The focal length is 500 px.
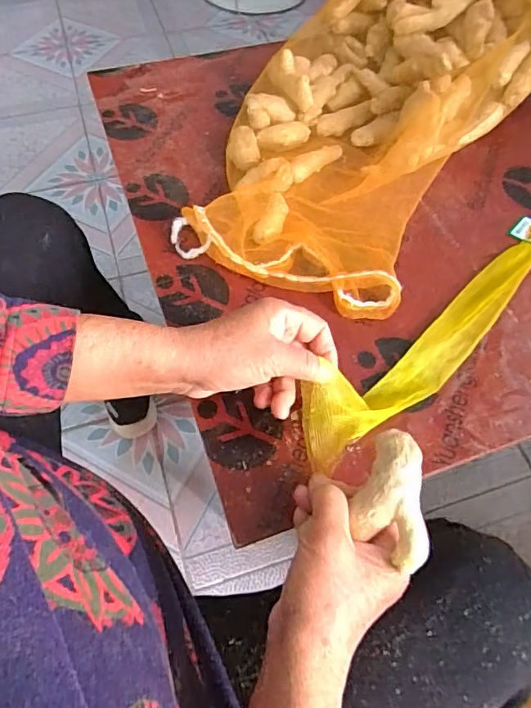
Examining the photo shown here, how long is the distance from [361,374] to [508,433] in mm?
126

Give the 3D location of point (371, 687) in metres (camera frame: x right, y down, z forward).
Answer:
(0.067, 0.212, 0.352)

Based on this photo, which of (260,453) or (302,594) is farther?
(260,453)

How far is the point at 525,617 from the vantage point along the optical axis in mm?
366

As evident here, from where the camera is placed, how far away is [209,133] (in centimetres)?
57.6

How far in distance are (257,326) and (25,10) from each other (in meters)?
1.79

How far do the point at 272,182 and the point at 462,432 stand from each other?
293mm

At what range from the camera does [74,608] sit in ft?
0.69

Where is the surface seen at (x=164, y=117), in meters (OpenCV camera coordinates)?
(-0.124, -0.292, 0.586)

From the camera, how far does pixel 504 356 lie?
1.552ft

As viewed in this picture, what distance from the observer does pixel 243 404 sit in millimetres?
425

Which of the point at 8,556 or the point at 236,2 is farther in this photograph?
the point at 236,2

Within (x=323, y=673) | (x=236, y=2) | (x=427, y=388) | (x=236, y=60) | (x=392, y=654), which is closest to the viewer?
(x=323, y=673)

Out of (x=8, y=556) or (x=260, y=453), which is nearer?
(x=8, y=556)

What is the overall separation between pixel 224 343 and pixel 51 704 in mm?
216

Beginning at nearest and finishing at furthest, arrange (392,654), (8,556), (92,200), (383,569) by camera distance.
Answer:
(8,556)
(383,569)
(392,654)
(92,200)

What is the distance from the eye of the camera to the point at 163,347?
0.33m

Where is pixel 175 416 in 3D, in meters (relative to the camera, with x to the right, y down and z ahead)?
(-0.163, 0.109, 0.909)

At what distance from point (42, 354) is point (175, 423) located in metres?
0.60

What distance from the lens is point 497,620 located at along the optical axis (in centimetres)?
36.2

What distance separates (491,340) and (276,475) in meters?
0.24

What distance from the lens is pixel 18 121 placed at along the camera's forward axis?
1236mm

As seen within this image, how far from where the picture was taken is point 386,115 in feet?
1.92
